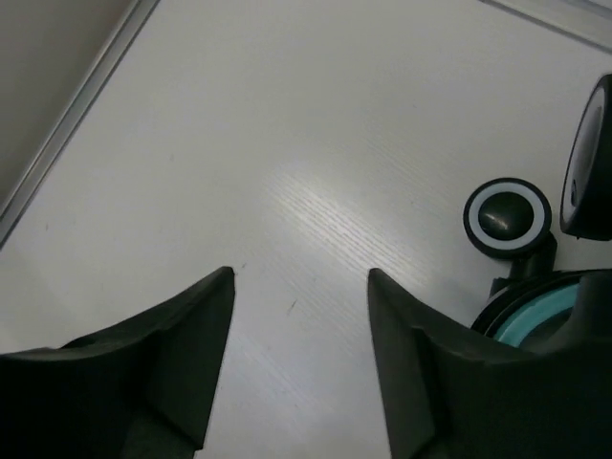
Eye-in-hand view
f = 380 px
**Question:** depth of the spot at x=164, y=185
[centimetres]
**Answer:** 40.7

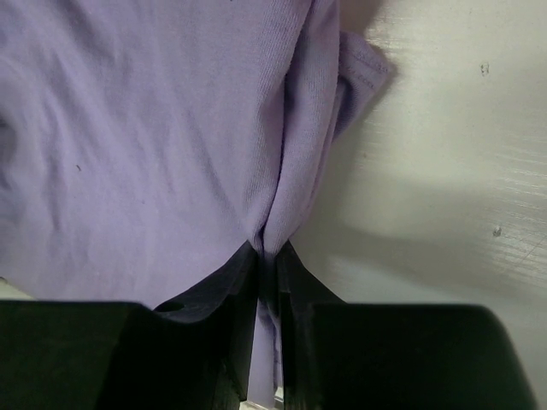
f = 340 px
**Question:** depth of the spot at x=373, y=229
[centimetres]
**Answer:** 15.3

